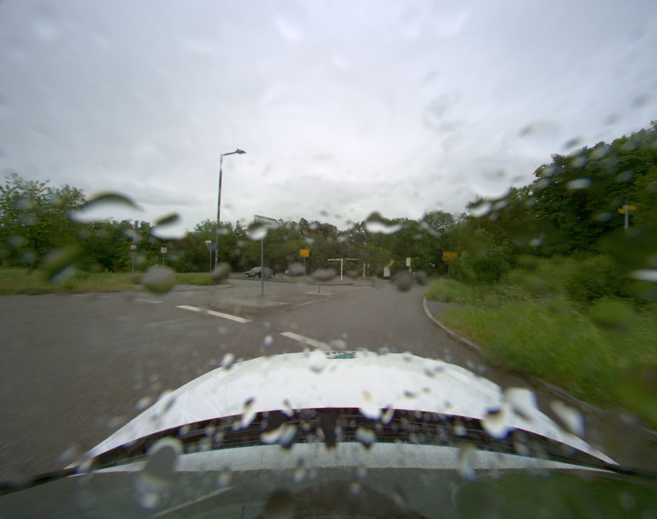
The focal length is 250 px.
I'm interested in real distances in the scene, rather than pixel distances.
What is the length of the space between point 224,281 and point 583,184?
35788 millimetres

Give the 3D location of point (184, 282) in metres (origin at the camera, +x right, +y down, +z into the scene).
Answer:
(-9.01, 1.46, 14.93)

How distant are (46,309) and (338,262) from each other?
34889 mm

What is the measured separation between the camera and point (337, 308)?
8.08 meters

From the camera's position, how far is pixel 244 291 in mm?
11853

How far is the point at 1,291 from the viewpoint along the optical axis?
9.55 m

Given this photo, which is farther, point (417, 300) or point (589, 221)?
point (589, 221)

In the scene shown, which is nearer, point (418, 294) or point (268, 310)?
point (268, 310)

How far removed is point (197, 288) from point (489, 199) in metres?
18.8

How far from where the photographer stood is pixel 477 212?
53.7 ft

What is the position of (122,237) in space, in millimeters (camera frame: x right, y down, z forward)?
(-37040, -3554, 43186)

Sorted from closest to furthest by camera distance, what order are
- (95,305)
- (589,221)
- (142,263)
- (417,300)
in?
(95,305), (417,300), (589,221), (142,263)

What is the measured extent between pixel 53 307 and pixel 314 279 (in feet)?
68.5

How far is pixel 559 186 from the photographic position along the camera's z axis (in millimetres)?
27849

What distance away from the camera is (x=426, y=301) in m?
10.9

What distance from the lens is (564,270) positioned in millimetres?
7037

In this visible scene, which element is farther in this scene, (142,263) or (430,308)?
(142,263)

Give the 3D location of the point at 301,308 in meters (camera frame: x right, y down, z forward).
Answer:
(-0.98, 1.54, 7.65)

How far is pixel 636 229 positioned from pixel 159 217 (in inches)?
1392

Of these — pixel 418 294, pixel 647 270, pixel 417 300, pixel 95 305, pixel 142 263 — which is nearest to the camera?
pixel 647 270

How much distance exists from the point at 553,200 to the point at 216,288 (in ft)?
120

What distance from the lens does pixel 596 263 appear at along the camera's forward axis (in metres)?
6.33

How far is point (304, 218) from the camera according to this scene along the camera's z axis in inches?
2743
